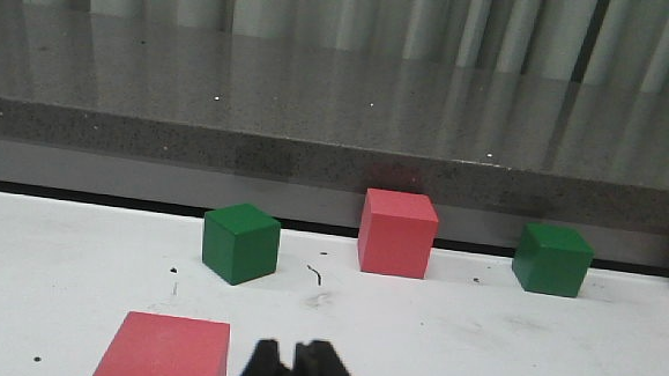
If this photo were flipped left-to-right, would the green cube at (242, 234) appear to the left or right of the pink cube at (398, 231)? right
If a divider is placed between the green cube at (242, 234) and the pink cube at (398, 231), on which side of it in the image does the green cube at (242, 234) end up, left or right? left
